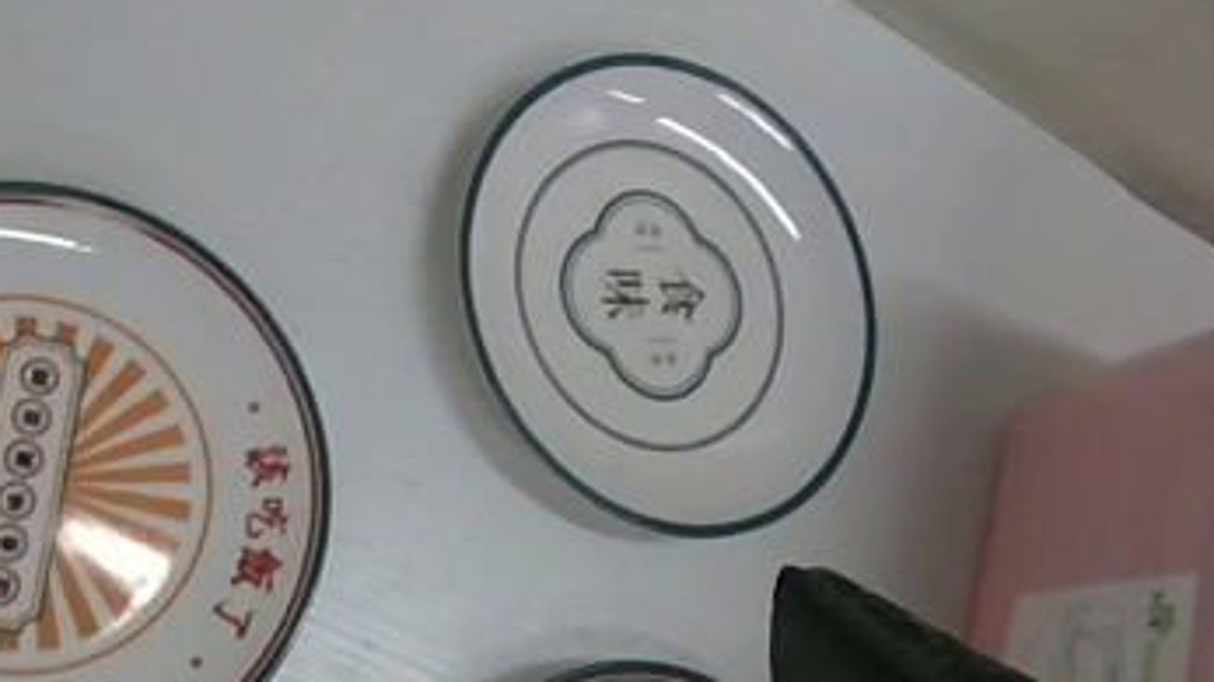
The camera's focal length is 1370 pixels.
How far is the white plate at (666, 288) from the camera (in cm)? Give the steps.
Physical size ≈ 18.1 cm
Edges: (558, 75), (778, 516)
Size in the image = √((778 - 558)² + (516 - 75)²) = 493 px
Distance = focal length × physical size / size in the image = 1370 × 18.1 / 493 = 50.3 cm
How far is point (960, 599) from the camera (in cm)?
54.8
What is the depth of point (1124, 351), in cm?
61.3
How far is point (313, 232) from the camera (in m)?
0.46
